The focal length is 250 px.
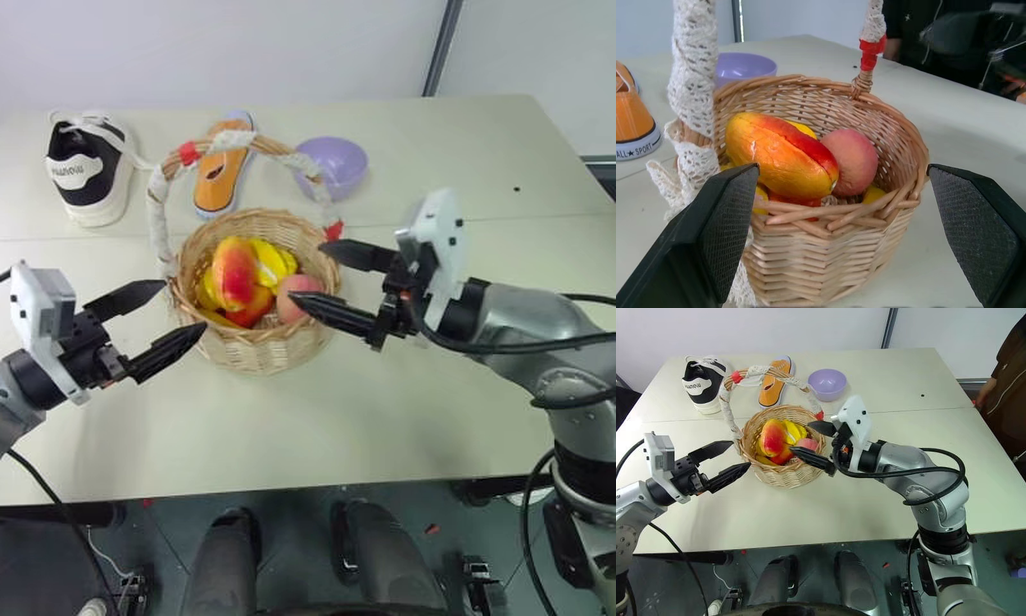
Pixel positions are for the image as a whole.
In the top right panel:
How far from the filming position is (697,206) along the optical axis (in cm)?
6.6

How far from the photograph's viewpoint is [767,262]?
0.137m

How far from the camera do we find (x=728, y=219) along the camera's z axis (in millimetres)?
72

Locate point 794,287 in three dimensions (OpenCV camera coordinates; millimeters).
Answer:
(-16, 82, 154)

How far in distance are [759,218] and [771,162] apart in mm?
63

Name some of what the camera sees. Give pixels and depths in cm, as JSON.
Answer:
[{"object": "basket", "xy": [828, 269], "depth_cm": 14.8}, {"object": "mango", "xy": [780, 161], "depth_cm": 17.8}]

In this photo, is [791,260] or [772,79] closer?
[791,260]

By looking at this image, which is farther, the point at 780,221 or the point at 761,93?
the point at 761,93

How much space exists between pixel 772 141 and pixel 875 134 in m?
0.121

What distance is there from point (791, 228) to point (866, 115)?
0.172m

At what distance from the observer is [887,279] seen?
202 mm

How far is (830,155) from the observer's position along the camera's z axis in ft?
0.625

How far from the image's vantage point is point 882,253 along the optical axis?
0.174 m

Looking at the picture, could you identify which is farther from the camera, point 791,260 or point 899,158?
point 899,158

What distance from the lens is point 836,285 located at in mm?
165

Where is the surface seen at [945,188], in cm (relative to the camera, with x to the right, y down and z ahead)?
(4.5, 1.2, 9.0)

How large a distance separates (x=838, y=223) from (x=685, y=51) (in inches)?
3.90

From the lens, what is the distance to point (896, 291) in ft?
0.639
